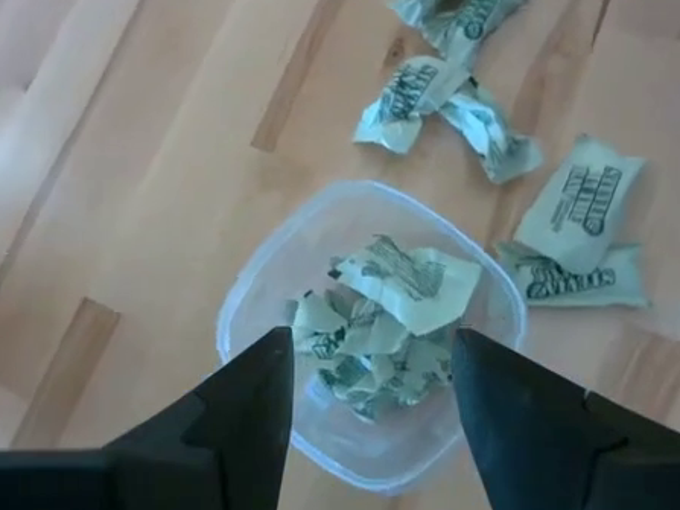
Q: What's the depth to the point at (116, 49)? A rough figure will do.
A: ~258 millimetres
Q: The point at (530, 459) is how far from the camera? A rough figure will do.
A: ~73 millimetres
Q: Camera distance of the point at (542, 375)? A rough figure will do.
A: ~81 millimetres
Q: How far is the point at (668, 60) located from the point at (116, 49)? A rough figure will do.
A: ~267 millimetres
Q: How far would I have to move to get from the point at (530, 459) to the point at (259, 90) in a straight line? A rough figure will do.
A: ~212 millimetres
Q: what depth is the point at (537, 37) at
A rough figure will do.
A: ~229 millimetres
